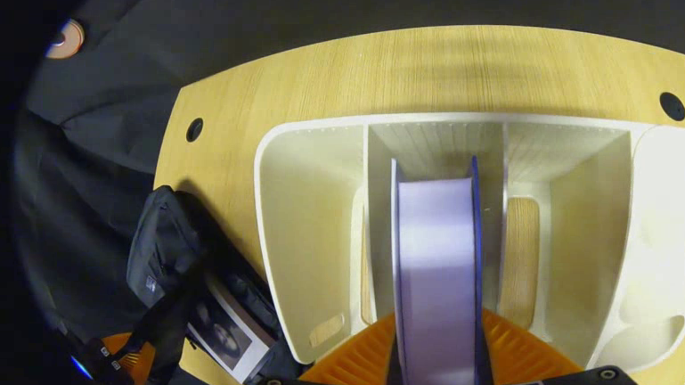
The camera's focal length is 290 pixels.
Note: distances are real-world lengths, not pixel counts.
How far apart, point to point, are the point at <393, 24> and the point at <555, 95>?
approx 24.4 cm
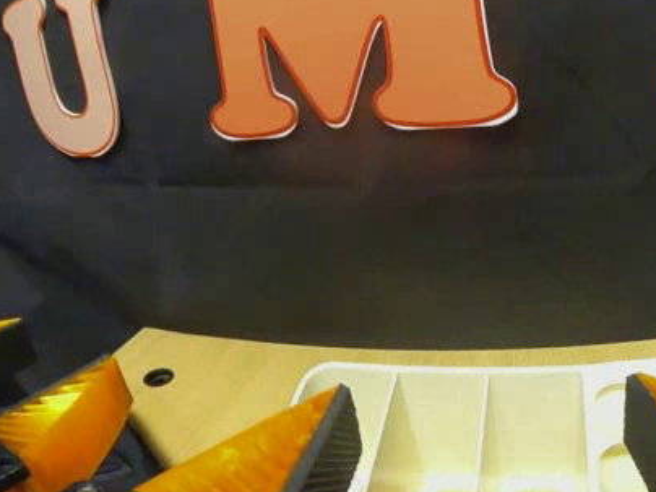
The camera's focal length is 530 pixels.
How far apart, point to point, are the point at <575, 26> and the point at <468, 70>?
approx 11.7 cm
